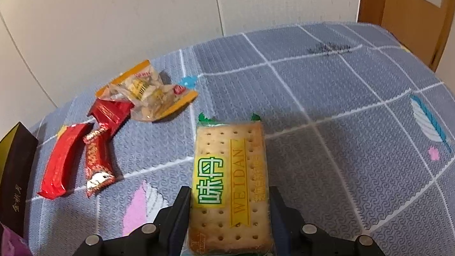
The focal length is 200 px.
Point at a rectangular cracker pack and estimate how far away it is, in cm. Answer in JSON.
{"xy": [228, 218], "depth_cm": 10.2}
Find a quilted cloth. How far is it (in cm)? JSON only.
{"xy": [373, 149], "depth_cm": 14.0}
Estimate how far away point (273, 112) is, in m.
0.18
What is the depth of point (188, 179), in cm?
15.2
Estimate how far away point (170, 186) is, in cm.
15.0
